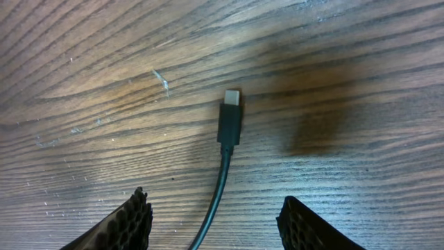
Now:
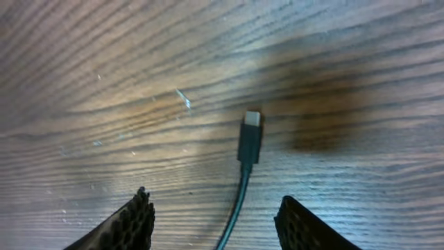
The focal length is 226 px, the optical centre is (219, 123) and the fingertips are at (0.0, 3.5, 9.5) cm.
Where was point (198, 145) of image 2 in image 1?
[177, 128]
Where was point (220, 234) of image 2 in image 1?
[205, 219]
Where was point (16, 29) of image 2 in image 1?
out of view
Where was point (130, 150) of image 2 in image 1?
[109, 136]
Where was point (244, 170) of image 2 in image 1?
[224, 152]
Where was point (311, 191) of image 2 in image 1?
[294, 171]
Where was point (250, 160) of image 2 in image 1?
[230, 142]
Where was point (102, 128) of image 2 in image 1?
[78, 115]
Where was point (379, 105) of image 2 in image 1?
[361, 79]
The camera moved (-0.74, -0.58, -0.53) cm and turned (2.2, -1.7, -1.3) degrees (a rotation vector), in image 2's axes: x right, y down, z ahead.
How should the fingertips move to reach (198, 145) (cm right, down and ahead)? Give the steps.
Same point in image 1: (177, 128)
Lens distortion: small
With the camera's turn undone = (177, 128) rotated by (-2.2, 1.7, 1.3) degrees = (184, 136)
Shift in x = 184 − 198 = -14 px
Pixels from centre = 184 − 219 = -35 px
Depth = (focal length × move right − pixels from centre × move ahead) ÷ shift = (226 × (-0.74) − (-35) × (-0.53)) ÷ (-14) = (-167.24 − 18.55) ÷ (-14) = -185.79 ÷ (-14) = 13.3 cm
Right of the camera = (x − centre x) × depth ÷ focal length = (198 − 219) × 13.3 ÷ 226 = -1.2 cm
Down from the camera = (y − centre y) × depth ÷ focal length = (145 − 123) × 13.3 ÷ 226 = 1.3 cm
Offset = (right, down, depth) − fingertips = (-1.2, 1.3, 13.3) − (0.0, 3.5, 9.5) = (-1.2, -2.2, 3.8) cm
Would closing now pinch that exact spot? no
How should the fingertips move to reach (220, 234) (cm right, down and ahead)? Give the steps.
Same point in image 1: (205, 219)
Lens distortion: small
With the camera's turn undone = (205, 219) rotated by (-2.2, 1.7, 1.3) degrees = (209, 229)
Shift in x = 209 − 220 = -11 px
Pixels from centre = 209 − 219 = -10 px
Depth = (focal length × move right − pixels from centre × move ahead) ÷ shift = (226 × (-0.74) − (-10) × (-0.53)) ÷ (-11) = (-167.24 − 5.3) ÷ (-11) = -172.54 ÷ (-11) = 15.7 cm
Right of the camera = (x − centre x) × depth ÷ focal length = (220 − 219) × 15.7 ÷ 226 = 0.1 cm
Down from the camera = (y − centre y) × depth ÷ focal length = (234 − 123) × 15.7 ÷ 226 = 7.7 cm
Offset = (right, down, depth) − fingertips = (0.1, 7.7, 15.7) − (0.0, 3.5, 9.5) = (0.1, 4.2, 6.2) cm
Would closing now pinch that exact spot? no
